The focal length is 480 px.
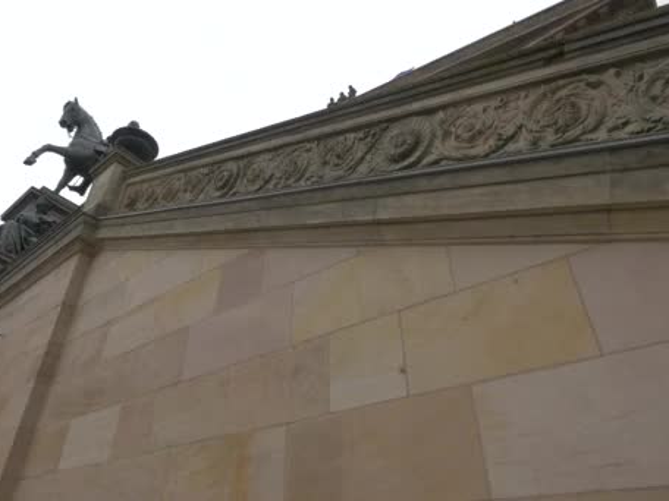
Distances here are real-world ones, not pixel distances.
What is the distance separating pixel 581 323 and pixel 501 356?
1.22 feet

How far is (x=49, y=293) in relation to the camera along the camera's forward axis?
6129 mm

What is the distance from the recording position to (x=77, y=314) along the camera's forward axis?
5595 mm

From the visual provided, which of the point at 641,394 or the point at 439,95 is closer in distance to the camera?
the point at 641,394

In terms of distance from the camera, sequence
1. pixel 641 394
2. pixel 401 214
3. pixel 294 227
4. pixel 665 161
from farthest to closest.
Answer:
pixel 294 227, pixel 401 214, pixel 665 161, pixel 641 394

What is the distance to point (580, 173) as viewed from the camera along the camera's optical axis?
2495 mm

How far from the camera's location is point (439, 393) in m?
2.39

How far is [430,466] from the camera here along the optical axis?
87.1 inches

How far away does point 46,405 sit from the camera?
4770 mm

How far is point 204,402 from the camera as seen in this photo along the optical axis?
3.40 m

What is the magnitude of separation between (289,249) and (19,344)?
4399mm

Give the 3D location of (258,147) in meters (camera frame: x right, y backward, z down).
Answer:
(-0.79, -4.95, -1.07)

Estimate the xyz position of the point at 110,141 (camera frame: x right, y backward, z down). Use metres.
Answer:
(-3.91, -8.13, -1.91)

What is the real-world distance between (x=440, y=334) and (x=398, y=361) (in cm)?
27

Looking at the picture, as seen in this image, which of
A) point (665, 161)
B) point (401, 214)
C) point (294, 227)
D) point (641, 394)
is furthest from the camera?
point (294, 227)

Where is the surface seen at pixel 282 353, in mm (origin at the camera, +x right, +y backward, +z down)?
(-355, -3224, 695)

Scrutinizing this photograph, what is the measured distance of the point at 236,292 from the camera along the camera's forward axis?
396cm

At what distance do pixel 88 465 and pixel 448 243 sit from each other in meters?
3.36

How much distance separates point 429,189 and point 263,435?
71.9 inches

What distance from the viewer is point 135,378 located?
13.4 ft

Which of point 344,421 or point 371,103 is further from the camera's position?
point 371,103

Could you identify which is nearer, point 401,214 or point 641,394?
point 641,394

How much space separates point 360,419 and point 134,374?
8.18ft
